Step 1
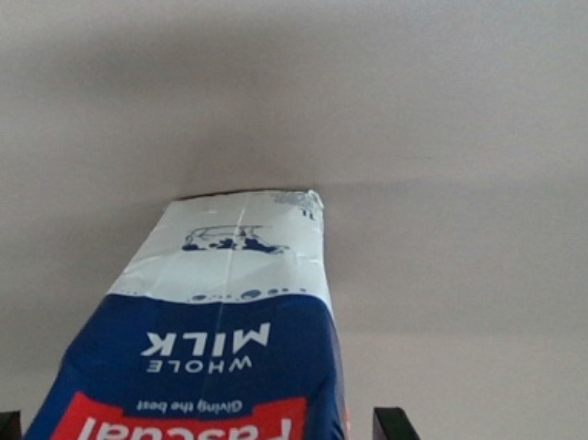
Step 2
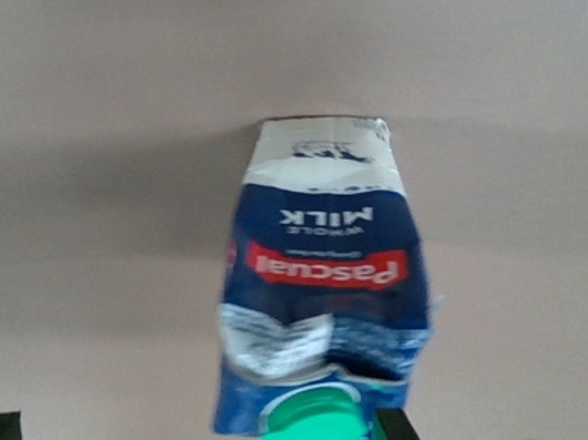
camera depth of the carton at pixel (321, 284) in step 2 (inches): 8.0
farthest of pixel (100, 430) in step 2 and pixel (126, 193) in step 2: pixel (100, 430) in step 2
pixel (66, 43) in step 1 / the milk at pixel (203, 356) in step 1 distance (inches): 6.8
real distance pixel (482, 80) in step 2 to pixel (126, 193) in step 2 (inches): 9.0
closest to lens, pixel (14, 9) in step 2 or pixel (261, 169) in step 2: pixel (261, 169) in step 2
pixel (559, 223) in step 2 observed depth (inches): 15.2
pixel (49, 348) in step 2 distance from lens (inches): 17.5
